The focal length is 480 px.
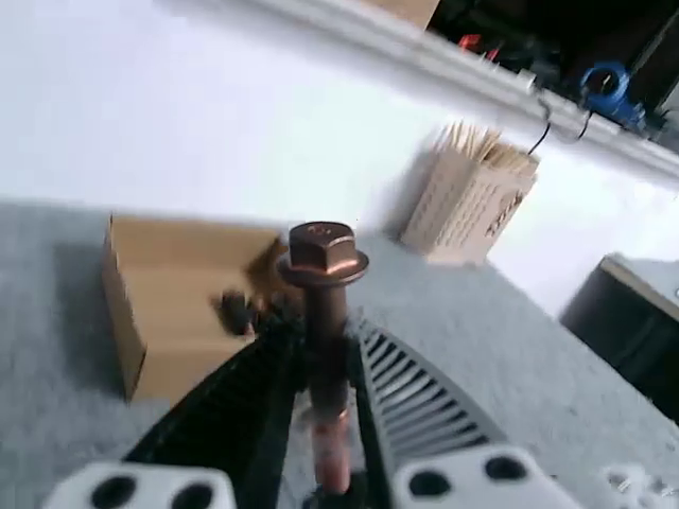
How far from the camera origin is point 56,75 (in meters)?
0.38

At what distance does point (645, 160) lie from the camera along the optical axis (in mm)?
884

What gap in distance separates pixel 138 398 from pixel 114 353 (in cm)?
4.1

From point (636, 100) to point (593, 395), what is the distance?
1.883 ft

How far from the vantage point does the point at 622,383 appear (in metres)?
0.61

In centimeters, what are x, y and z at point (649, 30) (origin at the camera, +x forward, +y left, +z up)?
(79.1, -51.6, 37.2)

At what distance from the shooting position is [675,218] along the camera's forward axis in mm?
1189

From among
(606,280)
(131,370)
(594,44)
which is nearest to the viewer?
(131,370)

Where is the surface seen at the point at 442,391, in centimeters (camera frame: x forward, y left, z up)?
(9.1, -2.0, -2.6)

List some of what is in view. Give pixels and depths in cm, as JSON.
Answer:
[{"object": "bolt", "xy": [326, 278], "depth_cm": 10.4}]

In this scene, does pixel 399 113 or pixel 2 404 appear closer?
pixel 2 404

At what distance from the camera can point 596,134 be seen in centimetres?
73.8

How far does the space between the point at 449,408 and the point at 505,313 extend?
59.6cm

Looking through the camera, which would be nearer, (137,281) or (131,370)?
(131,370)

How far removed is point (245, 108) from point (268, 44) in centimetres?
6.5

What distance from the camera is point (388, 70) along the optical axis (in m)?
0.53

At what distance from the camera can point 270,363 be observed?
10.8 cm

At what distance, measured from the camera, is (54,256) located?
37.2 cm
